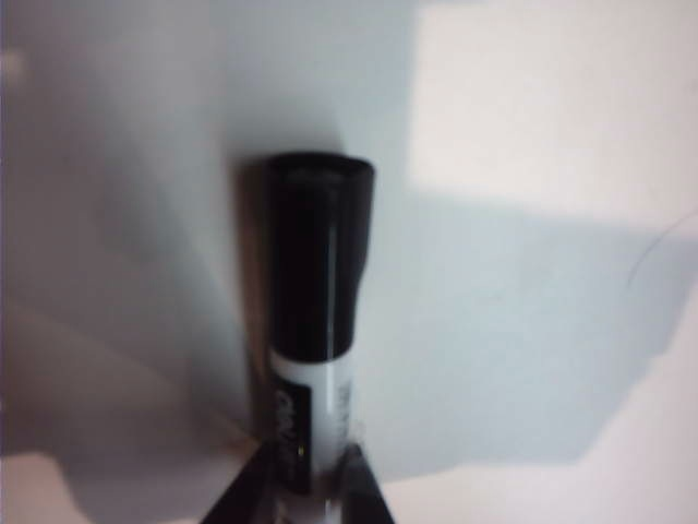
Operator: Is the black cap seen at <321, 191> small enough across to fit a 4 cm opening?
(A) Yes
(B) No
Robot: (A) Yes
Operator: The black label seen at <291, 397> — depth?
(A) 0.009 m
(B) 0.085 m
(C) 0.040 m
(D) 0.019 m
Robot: (B) 0.085 m
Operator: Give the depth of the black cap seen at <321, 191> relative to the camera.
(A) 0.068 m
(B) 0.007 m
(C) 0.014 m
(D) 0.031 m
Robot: (A) 0.068 m
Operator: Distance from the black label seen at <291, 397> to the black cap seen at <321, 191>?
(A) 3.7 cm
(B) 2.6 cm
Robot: (A) 3.7 cm
